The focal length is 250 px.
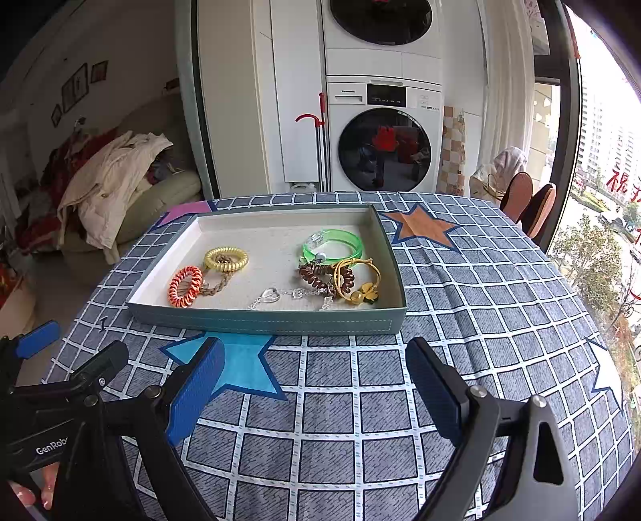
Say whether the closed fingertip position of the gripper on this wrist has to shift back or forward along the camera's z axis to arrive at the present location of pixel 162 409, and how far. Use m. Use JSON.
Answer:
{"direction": "back", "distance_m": 0.072}

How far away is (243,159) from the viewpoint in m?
0.983

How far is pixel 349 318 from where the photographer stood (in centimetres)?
20.0

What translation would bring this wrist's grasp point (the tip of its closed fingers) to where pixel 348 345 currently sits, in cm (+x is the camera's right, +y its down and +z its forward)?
(3.0, 2.7, 8.0)

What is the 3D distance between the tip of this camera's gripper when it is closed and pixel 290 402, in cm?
7.8

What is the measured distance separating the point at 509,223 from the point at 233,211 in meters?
0.520

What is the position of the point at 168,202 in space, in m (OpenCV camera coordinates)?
(-0.584, -0.288, 0.839)

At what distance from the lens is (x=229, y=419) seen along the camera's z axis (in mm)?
159

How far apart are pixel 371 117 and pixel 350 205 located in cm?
97.3

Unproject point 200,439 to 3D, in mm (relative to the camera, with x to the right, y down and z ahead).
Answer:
(-86, 127, 143)

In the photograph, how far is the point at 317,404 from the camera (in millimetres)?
169

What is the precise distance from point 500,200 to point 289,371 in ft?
3.378

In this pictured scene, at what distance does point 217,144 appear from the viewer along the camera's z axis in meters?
0.943

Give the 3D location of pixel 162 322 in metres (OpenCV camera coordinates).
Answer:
(-0.162, 0.052, 0.225)

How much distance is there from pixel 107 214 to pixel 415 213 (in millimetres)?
1102

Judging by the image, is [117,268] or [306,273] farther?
[117,268]

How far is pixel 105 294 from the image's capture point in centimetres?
28.3

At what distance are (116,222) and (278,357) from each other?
40.36 inches

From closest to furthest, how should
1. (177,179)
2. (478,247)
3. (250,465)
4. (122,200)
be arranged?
1. (250,465)
2. (478,247)
3. (122,200)
4. (177,179)

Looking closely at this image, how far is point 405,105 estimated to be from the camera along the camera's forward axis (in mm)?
948

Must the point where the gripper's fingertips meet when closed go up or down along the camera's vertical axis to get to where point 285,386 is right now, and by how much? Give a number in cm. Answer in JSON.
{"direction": "down", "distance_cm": 5.4}

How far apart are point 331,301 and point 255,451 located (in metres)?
0.153

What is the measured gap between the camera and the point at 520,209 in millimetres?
643

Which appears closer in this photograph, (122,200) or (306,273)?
(306,273)

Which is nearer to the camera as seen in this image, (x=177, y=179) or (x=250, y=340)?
(x=250, y=340)

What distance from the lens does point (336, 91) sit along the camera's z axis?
3.151 ft

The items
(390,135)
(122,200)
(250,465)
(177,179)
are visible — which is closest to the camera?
(250,465)
